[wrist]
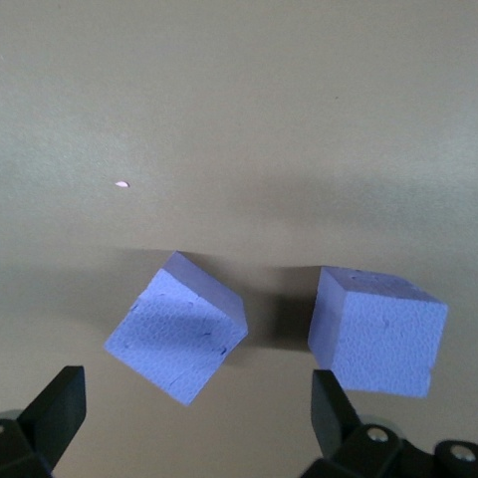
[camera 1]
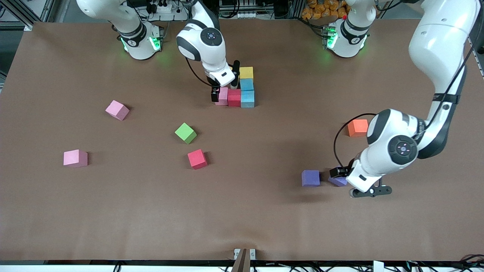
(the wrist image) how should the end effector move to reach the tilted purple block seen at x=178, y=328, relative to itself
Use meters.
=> Left: 0.015 m, up: 0.010 m, forward: 0.055 m.
